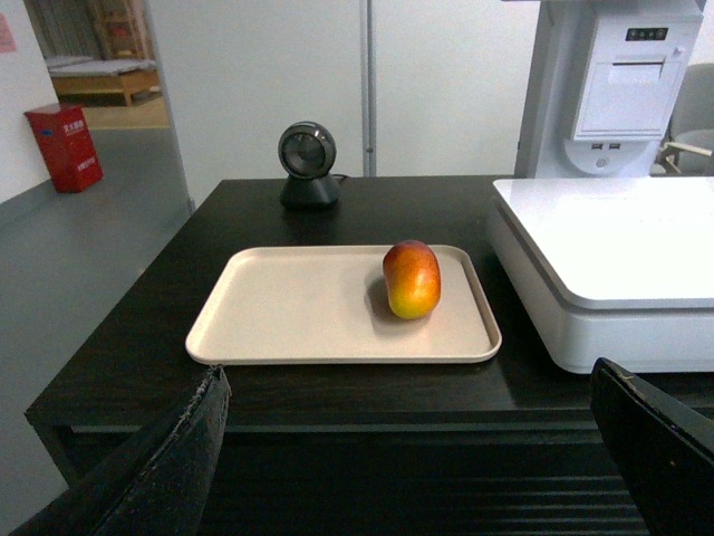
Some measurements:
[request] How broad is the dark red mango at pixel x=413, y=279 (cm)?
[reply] 5.8 centimetres.
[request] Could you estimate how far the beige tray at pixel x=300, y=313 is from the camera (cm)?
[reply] 48.2 centimetres.
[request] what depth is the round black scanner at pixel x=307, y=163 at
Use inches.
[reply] 28.0 inches.
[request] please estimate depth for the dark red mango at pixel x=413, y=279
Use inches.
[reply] 17.5 inches.
